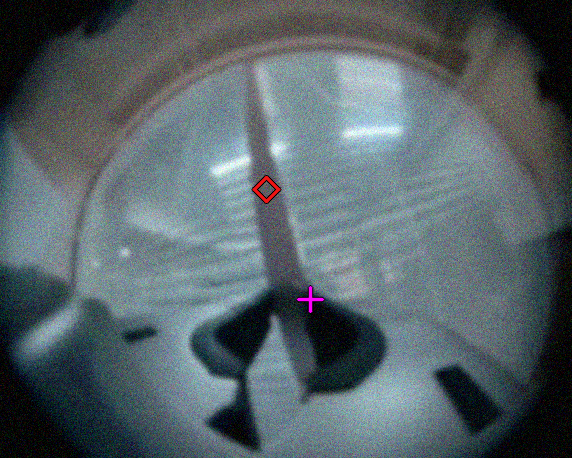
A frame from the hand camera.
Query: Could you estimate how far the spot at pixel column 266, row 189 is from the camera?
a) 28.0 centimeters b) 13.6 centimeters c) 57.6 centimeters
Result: b) 13.6 centimeters
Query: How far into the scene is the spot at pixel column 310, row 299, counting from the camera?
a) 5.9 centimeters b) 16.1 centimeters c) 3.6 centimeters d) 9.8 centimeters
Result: d) 9.8 centimeters
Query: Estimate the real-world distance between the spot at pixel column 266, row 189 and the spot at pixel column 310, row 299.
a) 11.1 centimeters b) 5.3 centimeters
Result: a) 11.1 centimeters
